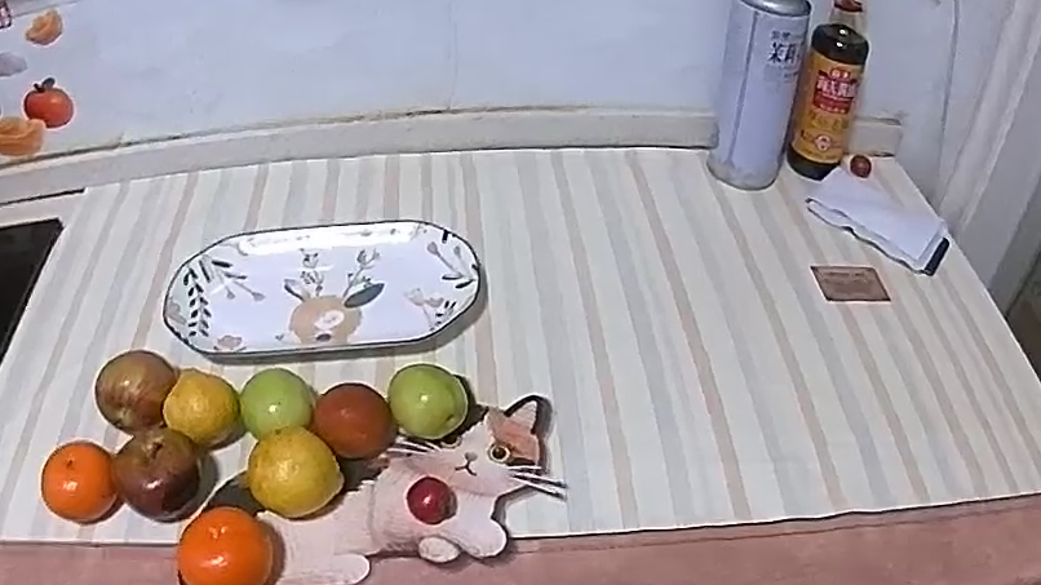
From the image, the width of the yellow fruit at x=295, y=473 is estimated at 0.06 m.
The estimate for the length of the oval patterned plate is 0.28 m.
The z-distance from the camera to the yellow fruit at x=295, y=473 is 0.53 m.
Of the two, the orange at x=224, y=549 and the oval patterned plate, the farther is the oval patterned plate.
